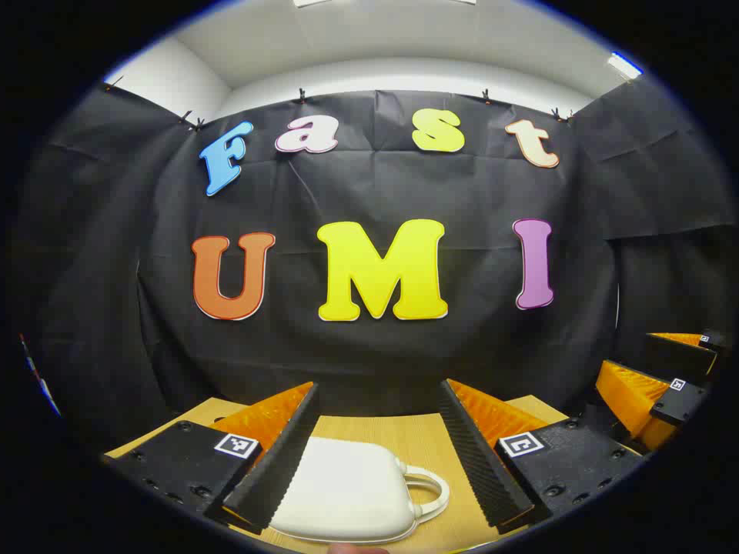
How far is pixel (x=259, y=265) from where the picture was taken (centimeters)? Answer in JSON. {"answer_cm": 63.7}
Taking 30 cm as the threshold, is the wooden table located at (x=402, y=435) beyond it from the camera? Answer in JSON. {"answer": true}
How far does the camera sit from pixel (x=496, y=189) (centimeters)? Answer in JSON. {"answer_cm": 64.5}
